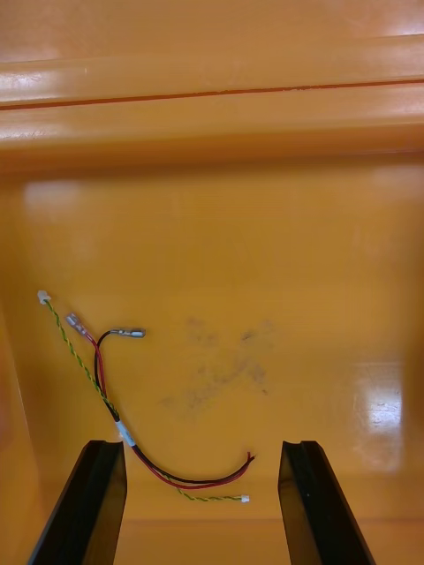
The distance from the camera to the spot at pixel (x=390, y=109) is thirteen centimetres.
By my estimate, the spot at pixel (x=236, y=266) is twenty-one centimetres from the camera.
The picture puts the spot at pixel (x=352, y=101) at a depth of thirteen centimetres.
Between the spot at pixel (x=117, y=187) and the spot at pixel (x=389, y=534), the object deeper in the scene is the spot at pixel (x=389, y=534).
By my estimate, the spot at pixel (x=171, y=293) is twenty-two centimetres from the camera.
